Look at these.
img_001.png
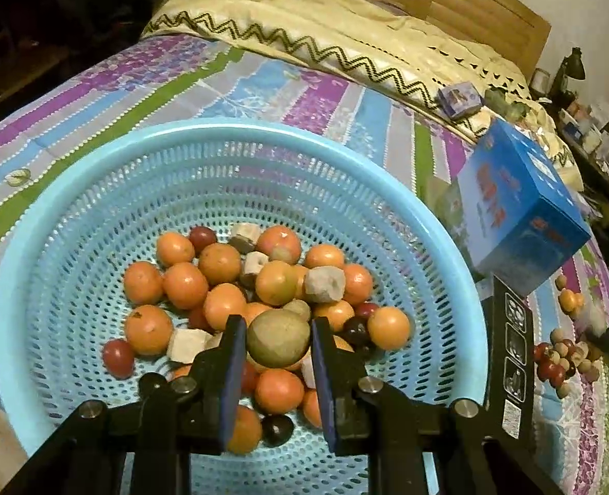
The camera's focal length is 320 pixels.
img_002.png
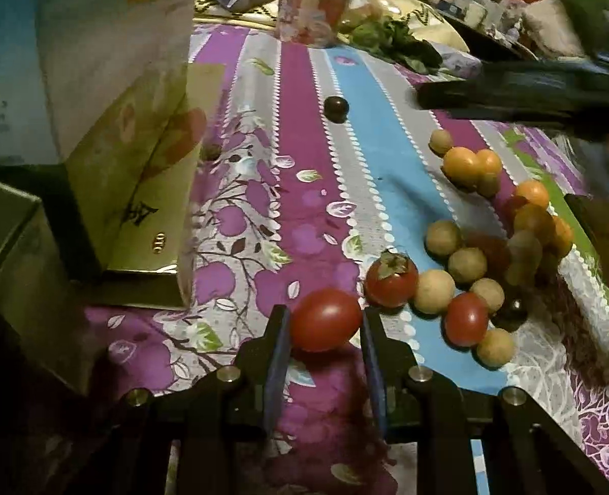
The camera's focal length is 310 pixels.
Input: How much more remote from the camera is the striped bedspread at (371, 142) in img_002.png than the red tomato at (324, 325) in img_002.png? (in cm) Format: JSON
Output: {"estimate_cm": 15.3}
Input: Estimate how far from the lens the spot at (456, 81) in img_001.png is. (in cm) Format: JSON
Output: {"estimate_cm": 80.3}
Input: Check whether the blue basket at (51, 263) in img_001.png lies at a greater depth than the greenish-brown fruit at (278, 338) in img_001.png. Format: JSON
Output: {"estimate": true}
